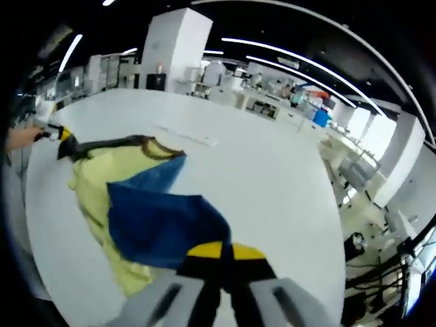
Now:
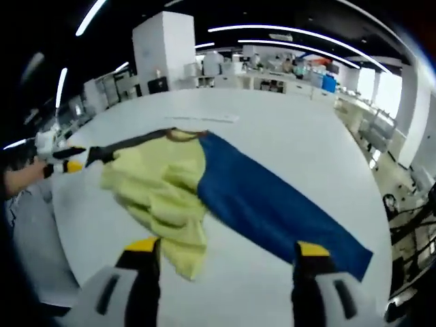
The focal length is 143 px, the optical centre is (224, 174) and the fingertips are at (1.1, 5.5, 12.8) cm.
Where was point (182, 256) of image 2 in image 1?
[127, 279]
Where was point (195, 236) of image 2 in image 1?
[140, 268]
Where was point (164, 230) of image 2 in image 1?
[114, 253]
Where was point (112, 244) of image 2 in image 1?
[67, 254]
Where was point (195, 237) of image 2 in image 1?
[140, 268]
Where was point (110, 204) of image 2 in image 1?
[72, 206]
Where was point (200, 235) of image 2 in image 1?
[145, 268]
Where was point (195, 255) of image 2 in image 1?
[138, 282]
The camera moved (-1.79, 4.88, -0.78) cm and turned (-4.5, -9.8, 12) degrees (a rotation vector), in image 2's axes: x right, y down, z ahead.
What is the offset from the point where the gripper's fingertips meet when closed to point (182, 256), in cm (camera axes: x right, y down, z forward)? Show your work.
Match in image 1: (127, 279)
Lens distortion: too large to triangulate
Depth by eye ~ 15.7 cm
Right of the camera ~ -5.4 cm
Down from the camera ~ 10.5 cm
From the fingertips = (right, down, depth) - fingertips = (-5.4, 10.5, 15.7) - (1.1, 5.5, 12.8) = (-6.5, 5.0, 2.9) cm
Between the fingers? no
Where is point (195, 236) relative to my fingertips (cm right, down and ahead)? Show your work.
Match in image 1: (140, 268)
Lens distortion: too large to triangulate
Depth by eye ~ 17.2 cm
Right of the camera ~ -3.7 cm
Down from the camera ~ 8.1 cm
From the fingertips = (right, down, depth) - fingertips = (-3.7, 8.1, 17.2) - (1.1, 5.5, 12.8) = (-4.8, 2.6, 4.4) cm
Between the fingers? no
